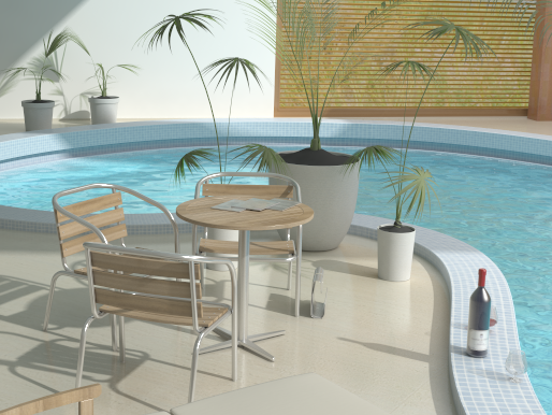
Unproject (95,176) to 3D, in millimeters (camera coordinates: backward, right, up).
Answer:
(-10500, -2002, 340)

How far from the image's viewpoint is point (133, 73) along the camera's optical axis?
1303cm

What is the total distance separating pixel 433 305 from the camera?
5723 millimetres

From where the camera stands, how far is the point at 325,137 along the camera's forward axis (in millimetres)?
12970

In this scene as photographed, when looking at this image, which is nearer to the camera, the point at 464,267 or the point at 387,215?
the point at 464,267

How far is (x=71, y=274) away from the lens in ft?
16.2

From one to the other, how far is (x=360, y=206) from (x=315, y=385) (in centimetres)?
606

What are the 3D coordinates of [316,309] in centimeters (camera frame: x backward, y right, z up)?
(-557, 23, -59)

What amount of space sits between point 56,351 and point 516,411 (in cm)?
225

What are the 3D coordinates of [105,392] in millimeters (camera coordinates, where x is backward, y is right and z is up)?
(-4369, -775, -841)

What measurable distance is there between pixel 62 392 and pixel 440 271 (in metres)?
3.81

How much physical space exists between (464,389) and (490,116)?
10.8 meters

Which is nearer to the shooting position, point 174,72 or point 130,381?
point 130,381

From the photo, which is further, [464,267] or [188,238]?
[188,238]

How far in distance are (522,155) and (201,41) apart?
4.60 m

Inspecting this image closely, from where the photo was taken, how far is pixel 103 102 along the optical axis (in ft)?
40.6

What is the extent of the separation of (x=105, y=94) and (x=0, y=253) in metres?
6.30

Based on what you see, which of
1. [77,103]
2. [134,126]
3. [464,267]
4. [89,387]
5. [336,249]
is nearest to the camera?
[89,387]

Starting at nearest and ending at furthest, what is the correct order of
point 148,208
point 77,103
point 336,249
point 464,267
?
point 464,267
point 336,249
point 148,208
point 77,103

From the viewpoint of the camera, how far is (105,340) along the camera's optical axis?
5004mm

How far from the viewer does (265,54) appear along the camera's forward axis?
13.4 m

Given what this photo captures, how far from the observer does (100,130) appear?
1174 cm

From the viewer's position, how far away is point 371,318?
546 cm
